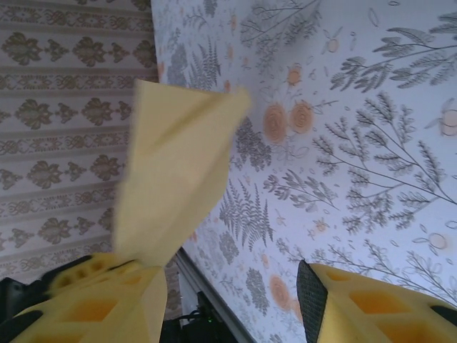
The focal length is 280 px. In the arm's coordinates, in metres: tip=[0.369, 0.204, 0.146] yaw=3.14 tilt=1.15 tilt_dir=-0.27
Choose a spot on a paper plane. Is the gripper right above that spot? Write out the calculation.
Paper plane: at (175, 171)
Going straight down, the gripper lands at: (456, 212)
Gap right in the image ≈ -0.116 m
Gap up in the image ≈ 0.016 m
Image right, in the arm's axes = (cos(yaw), sin(yaw)) = (cos(3.14), sin(3.14)) = (-1.000, 0.002)
Image up, in the arm's axes = (-sin(yaw), cos(yaw)) = (-0.002, -1.000)
Move = gap right · image right + gap up · image up = -0.116 · (-1.000, 0.002) + 0.016 · (-0.002, -1.000) = (0.116, -0.016) m
Target = tip + move = (0.369, 0.204) + (0.116, -0.016) = (0.485, 0.188) m
Length of the move = √(0.116² + (-0.016)²) = 0.117 m
Lined up (within 0.02 m)? 0.117 ≥ 0.02, so no
